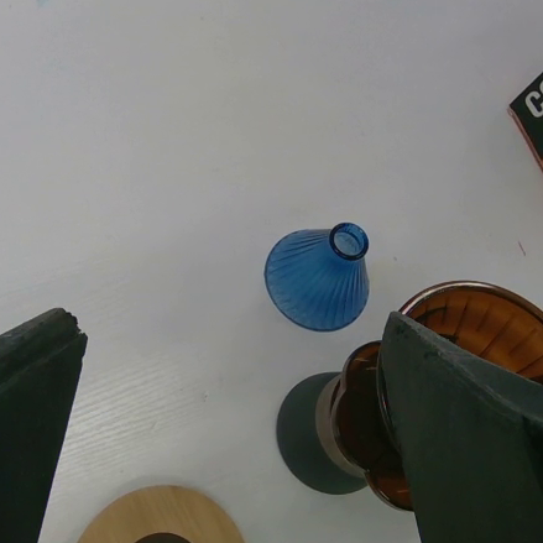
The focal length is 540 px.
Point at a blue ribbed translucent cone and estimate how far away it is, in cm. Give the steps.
Pixel: (317, 278)
Edges: (265, 277), (366, 277)
Span in the image = 366 − 265 = 101 px
Real span ≈ 8.5 cm
Distance from the camera = focal length × real span ÷ span in the image = 540 × 8.5 ÷ 101 = 45.4 cm
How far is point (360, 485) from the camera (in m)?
0.406
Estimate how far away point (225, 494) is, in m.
0.391
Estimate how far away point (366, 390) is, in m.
0.279
